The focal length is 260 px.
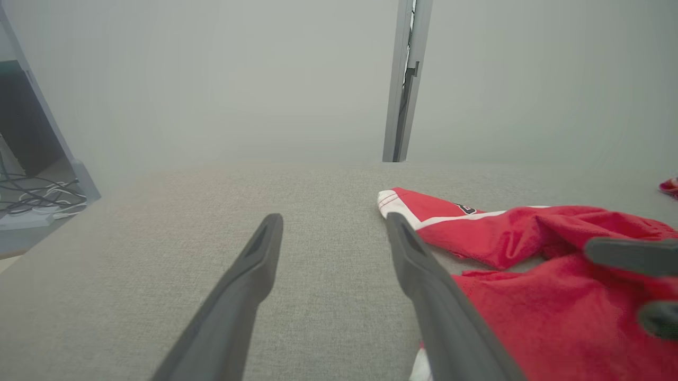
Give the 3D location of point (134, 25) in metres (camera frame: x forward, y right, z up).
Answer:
(0.561, -0.454, 0.361)

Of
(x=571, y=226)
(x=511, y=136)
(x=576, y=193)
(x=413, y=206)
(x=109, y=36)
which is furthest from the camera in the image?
(x=511, y=136)

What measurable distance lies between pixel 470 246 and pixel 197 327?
227 millimetres

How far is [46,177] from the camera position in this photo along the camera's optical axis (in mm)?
1127

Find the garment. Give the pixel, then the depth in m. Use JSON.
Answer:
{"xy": [529, 233], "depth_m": 0.221}

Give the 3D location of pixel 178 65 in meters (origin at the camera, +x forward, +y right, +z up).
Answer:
(0.611, -0.379, 0.288)

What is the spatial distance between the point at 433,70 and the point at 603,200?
43.5 centimetres

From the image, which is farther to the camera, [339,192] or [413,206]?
[339,192]

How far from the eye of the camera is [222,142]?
2.355ft

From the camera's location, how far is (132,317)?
0.197m

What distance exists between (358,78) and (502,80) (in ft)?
1.158

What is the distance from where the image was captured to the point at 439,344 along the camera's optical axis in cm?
5.9

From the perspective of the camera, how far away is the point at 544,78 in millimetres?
618

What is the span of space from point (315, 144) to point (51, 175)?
1.307 meters

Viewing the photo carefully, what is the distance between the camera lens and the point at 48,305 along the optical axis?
0.681 feet

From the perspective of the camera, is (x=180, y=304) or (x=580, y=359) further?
(x=180, y=304)

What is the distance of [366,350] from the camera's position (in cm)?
17.7

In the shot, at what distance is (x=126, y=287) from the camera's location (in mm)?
221
